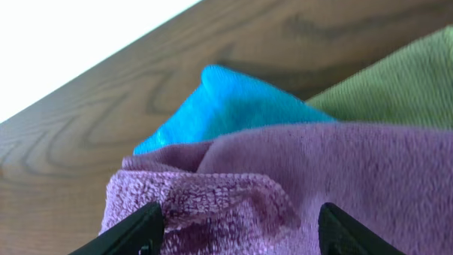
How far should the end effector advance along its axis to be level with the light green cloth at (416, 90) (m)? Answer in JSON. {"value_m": 0.050}
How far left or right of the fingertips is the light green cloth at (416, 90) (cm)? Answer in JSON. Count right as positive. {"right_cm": 9.1}
